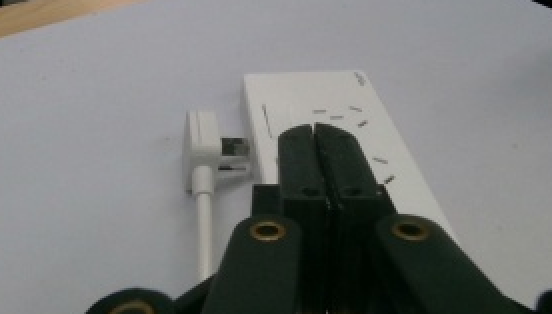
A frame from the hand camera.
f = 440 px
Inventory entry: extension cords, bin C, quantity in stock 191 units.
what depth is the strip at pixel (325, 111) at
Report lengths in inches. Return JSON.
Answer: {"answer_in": 10.3}
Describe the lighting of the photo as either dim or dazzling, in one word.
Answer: Dim
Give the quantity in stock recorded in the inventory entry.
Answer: 191 units
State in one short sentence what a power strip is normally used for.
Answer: It is used to supply electricity to several devices from one wall outlet.
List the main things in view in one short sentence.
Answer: A white power strip, a white plug with a cord, and a dark gripper are on or above a pale surface.
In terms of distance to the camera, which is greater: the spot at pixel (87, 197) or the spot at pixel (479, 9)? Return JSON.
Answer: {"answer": "spot at pixel (479, 9)"}
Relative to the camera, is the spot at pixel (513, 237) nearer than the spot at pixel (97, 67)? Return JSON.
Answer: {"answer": true}
